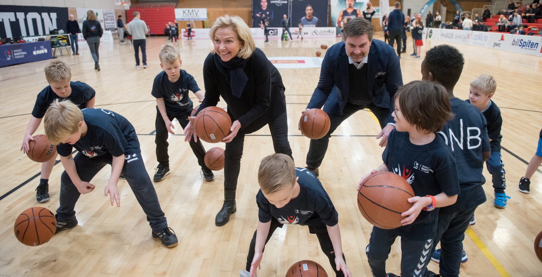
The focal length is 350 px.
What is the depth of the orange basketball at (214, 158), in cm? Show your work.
Endpoints: (214, 147), (214, 170)
Actual span ≈ 27.2 cm
Span in the image = 170 − 147 = 23 px
Distance from the camera = focal length × actual span ÷ span in the image = 350 × 27.2 ÷ 23 = 413.9 cm
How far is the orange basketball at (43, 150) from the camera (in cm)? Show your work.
Endpoints: (26, 152), (56, 152)
Actual span ≈ 29.0 cm
Span in the image = 56 − 26 = 30 px
Distance from the camera = focal length × actual span ÷ span in the image = 350 × 29.0 ÷ 30 = 338.3 cm
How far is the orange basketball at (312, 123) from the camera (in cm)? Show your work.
Endpoints: (298, 123), (330, 123)
Actual span ≈ 29.9 cm
Span in the image = 330 − 298 = 32 px
Distance from the camera = focal length × actual span ÷ span in the image = 350 × 29.9 ÷ 32 = 327.0 cm
